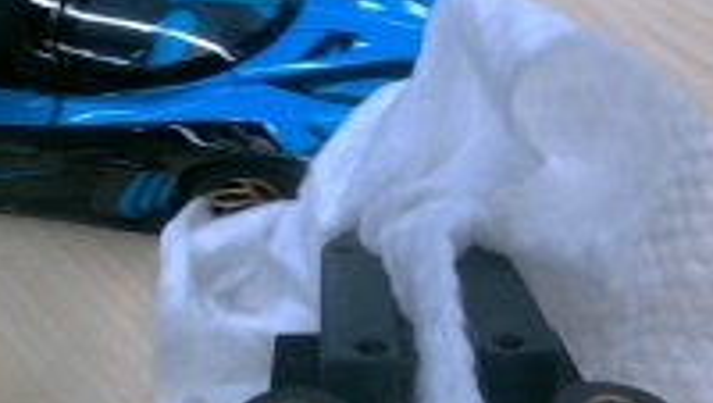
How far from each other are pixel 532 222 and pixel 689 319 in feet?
0.064

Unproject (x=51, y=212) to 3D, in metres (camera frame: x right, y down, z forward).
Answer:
(-0.051, 0.002, 0.128)

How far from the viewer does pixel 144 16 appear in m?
0.119

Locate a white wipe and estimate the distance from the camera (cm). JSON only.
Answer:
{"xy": [632, 230], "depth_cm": 8.3}

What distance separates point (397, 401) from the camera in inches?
2.75

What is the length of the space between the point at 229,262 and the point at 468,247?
3.1 centimetres

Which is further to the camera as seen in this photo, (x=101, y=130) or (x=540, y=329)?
(x=101, y=130)

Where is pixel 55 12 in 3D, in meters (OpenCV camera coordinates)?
(-0.044, -0.028, 0.114)

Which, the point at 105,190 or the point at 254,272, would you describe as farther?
the point at 105,190

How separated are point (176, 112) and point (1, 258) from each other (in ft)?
0.141

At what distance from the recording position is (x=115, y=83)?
0.115 meters

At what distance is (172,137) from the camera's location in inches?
4.40

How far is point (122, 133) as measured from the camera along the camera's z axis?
0.367 feet

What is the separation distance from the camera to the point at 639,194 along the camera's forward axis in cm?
8.4

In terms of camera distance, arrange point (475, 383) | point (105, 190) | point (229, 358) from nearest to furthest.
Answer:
point (475, 383) → point (229, 358) → point (105, 190)

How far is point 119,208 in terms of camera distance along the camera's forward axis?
4.86 inches

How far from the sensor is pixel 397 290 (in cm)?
8.3

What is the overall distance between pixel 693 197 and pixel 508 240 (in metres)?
0.020
